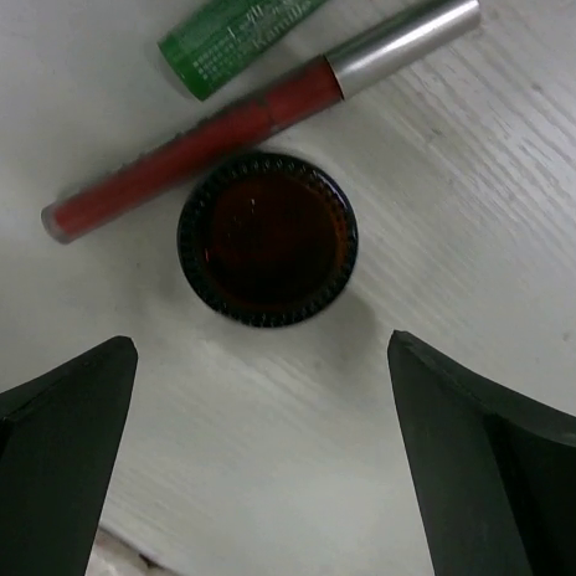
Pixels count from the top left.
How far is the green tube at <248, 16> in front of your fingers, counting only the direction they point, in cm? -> 5.2 cm
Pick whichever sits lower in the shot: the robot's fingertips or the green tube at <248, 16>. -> the robot's fingertips
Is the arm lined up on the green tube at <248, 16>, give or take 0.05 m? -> no
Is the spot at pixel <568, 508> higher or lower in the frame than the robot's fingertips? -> lower
